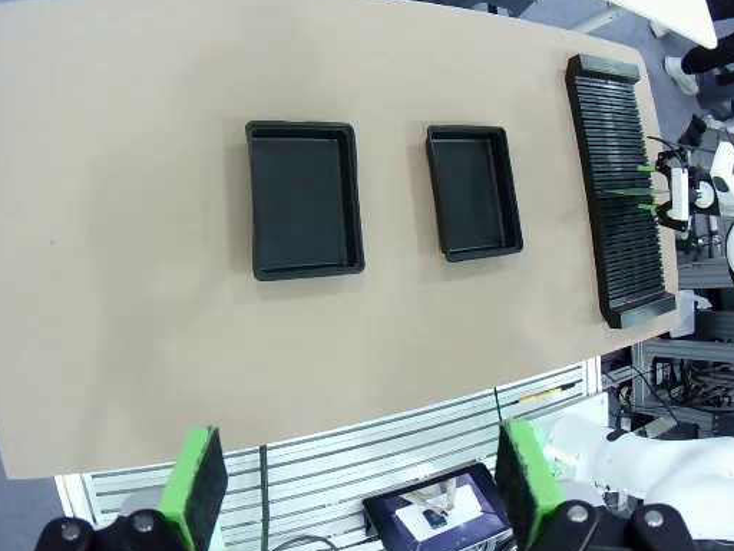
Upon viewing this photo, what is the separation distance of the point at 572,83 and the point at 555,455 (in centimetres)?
69.4

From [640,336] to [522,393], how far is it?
257 mm

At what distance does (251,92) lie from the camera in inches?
24.19

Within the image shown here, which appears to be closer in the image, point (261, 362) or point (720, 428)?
point (261, 362)

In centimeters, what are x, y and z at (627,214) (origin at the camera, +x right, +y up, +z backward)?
(47.3, 11.0, -85.4)

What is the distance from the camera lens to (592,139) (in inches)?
32.41

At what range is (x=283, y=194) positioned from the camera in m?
0.63

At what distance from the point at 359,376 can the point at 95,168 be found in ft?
1.38

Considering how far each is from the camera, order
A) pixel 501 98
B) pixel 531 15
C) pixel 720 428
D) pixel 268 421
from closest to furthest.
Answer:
pixel 268 421
pixel 501 98
pixel 720 428
pixel 531 15

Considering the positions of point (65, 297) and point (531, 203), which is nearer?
point (65, 297)

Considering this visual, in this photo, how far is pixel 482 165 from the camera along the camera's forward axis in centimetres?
75.1

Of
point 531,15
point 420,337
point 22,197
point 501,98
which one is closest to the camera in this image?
point 22,197

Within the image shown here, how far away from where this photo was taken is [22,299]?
0.50 meters

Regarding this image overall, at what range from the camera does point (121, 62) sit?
21.55 inches

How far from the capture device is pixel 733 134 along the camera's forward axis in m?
2.62

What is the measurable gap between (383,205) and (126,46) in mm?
396

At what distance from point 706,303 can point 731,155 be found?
176.3cm

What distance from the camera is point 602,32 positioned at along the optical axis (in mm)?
2161

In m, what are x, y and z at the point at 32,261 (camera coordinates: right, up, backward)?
(-0.385, 0.016, -0.508)

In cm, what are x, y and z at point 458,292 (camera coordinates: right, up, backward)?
(13.0, -2.3, -72.9)

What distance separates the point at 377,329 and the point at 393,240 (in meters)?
0.12

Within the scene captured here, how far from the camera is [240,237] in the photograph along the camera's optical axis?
0.61 m

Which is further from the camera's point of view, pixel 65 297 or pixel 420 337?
pixel 420 337
